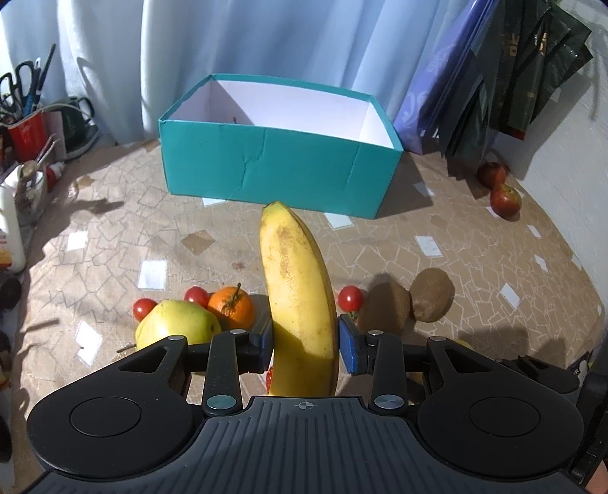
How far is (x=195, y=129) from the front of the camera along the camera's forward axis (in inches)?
10.91

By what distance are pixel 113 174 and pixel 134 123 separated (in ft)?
0.50

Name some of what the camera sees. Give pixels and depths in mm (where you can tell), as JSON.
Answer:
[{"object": "green apple", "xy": [176, 328]}, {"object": "open teal box", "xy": [281, 174], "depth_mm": 326}, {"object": "yellow banana", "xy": [298, 295], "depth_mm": 128}]

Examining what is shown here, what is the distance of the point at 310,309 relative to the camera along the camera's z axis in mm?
127

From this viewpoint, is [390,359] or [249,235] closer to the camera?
[390,359]

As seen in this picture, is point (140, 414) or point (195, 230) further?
point (195, 230)

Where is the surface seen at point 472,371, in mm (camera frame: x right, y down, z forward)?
(54, 39, 74)

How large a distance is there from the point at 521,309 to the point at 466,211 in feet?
0.66

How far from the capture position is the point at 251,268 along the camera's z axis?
0.972 ft

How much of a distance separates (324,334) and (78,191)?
42.7 centimetres

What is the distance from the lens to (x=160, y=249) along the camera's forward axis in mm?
289

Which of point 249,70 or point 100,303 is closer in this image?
point 100,303

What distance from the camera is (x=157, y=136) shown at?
472 mm

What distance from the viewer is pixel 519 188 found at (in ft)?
1.89

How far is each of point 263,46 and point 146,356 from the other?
1.898 feet

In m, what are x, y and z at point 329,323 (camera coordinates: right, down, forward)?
(0.011, 0.034, 0.129)

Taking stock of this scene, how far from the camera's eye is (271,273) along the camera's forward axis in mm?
136

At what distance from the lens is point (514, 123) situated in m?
0.41
